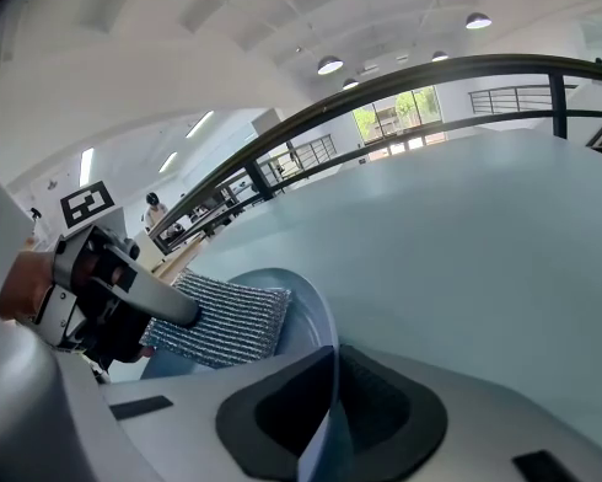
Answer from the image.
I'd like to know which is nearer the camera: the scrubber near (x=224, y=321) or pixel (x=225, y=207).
The scrubber near (x=224, y=321) is in front.
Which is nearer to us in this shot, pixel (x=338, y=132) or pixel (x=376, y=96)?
Pixel (x=376, y=96) is in front.
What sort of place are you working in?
A bright, white-walled indoor workspace
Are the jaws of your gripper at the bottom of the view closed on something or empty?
Closed on the plate's rim
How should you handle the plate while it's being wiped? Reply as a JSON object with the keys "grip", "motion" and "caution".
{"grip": "pinch the rim firmly between both fingers", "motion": "hold it steady while the other gripper wipes the surface", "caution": "don't squeeze too hard or let the plate twist or slip"}
